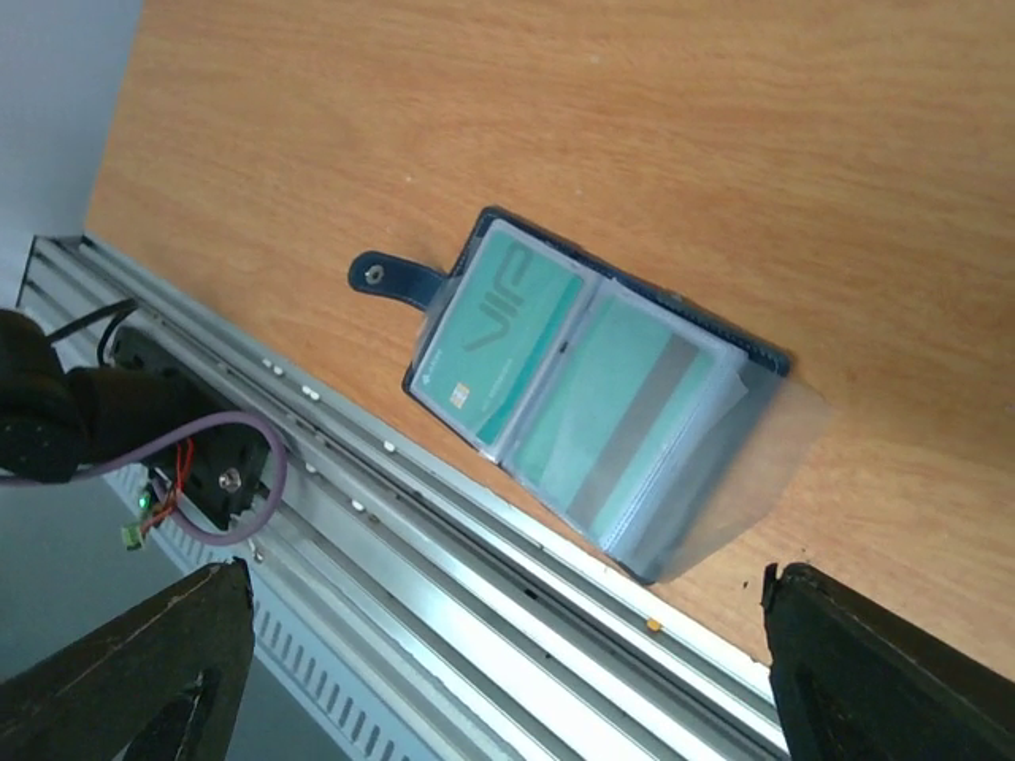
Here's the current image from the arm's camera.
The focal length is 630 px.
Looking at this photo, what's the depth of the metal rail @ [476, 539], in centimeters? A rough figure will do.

Approximately 31 cm.

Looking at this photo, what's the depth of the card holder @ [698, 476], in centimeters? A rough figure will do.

Approximately 23 cm.

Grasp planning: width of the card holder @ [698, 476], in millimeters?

Approximately 102 mm.

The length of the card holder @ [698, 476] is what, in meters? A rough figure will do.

Approximately 0.18 m.

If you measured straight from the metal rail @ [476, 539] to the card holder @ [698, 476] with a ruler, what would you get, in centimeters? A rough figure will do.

Approximately 13 cm.

